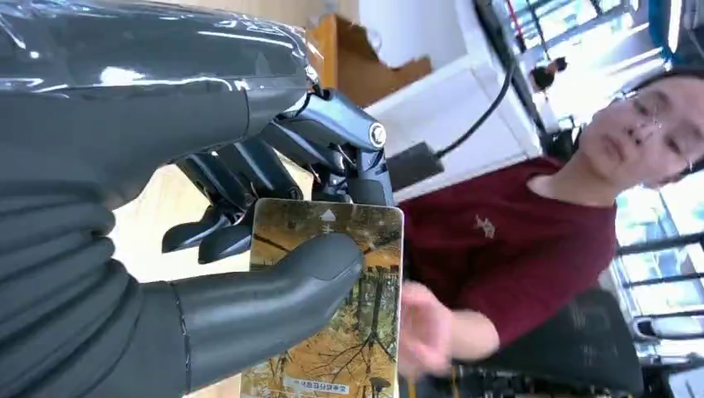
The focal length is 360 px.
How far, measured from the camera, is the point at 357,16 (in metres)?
0.74

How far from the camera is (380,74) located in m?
0.58

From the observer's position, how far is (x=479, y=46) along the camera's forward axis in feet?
1.01

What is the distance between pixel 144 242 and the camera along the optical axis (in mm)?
282

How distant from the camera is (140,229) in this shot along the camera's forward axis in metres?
0.28

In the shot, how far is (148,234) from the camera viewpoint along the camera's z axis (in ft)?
0.94
